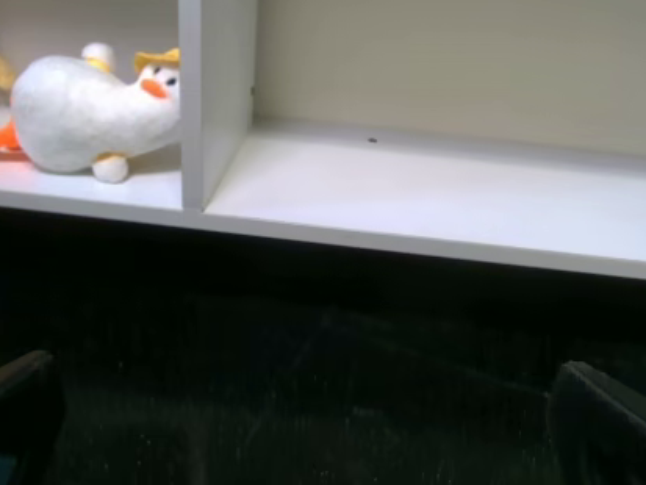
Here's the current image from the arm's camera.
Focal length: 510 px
Would the white duck @ 93,119 be cut away before the middle if you cropped the photo bit by bit from its left side?
yes
Which side edge, left or right, would the white duck @ 93,119 leave the frame through if it took the shortest horizontal path out?
left
